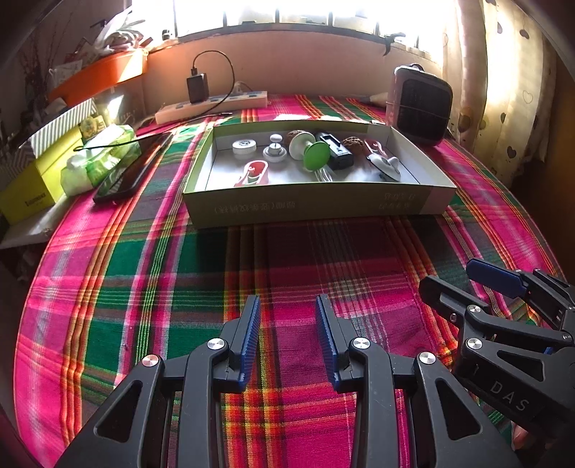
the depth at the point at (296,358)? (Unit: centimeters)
11.1 cm.
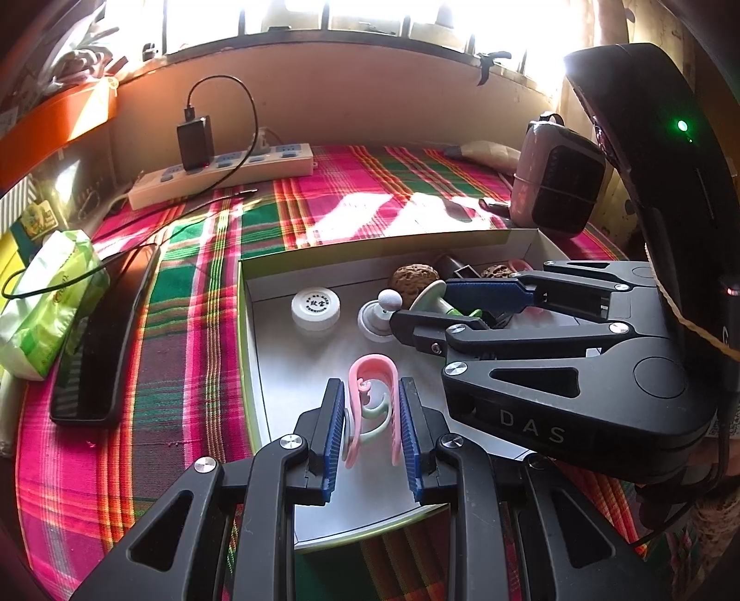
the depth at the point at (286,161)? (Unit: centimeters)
29.6 cm.
